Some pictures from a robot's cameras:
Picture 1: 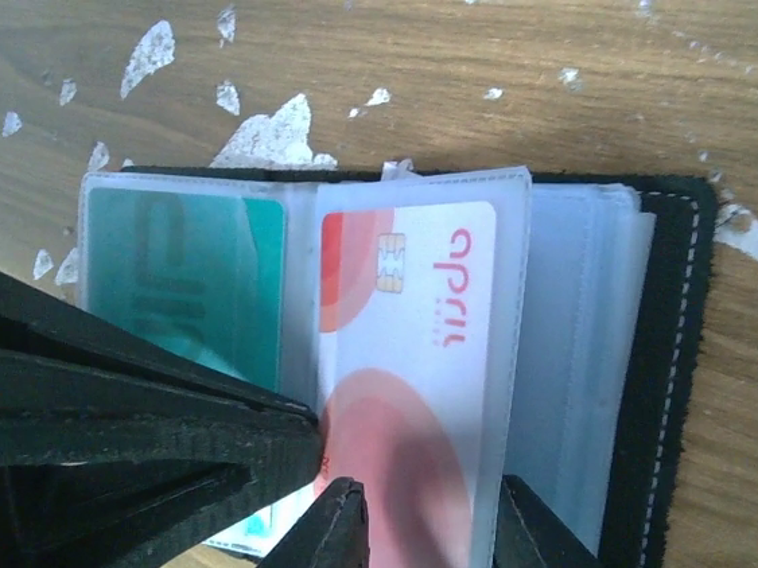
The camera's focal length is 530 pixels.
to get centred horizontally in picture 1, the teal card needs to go right.
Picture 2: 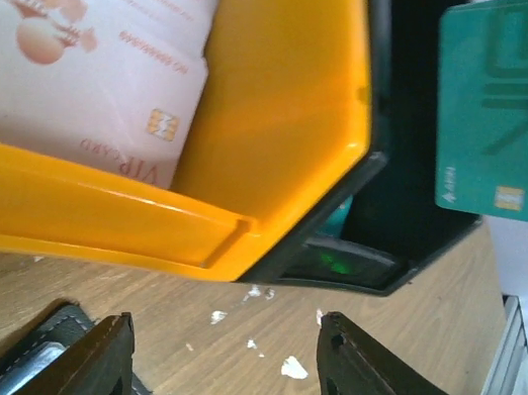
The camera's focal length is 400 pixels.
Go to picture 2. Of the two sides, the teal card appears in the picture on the right.
